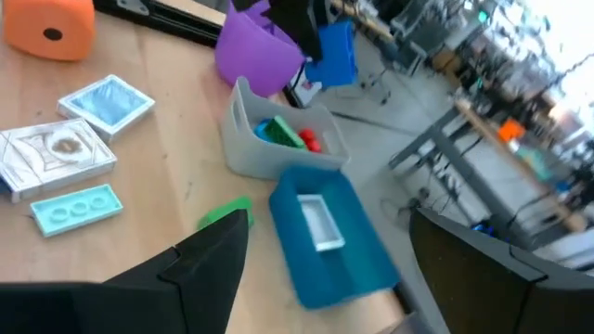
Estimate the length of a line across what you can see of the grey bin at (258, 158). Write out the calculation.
True size ≈ 20.0 cm
Edge pixels: (221, 118), (343, 163)
Apparent size = sqrt((343 - 221)^2 + (163 - 118)^2) = 130 px
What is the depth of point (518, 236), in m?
2.152
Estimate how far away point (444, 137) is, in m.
2.566
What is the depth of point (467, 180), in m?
2.407
